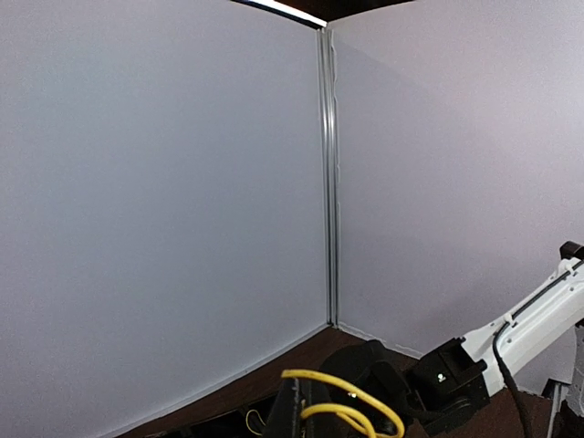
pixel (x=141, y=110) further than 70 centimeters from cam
no
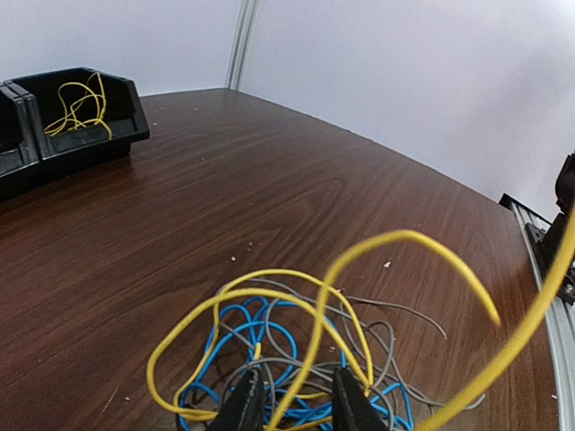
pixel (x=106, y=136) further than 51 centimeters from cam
no
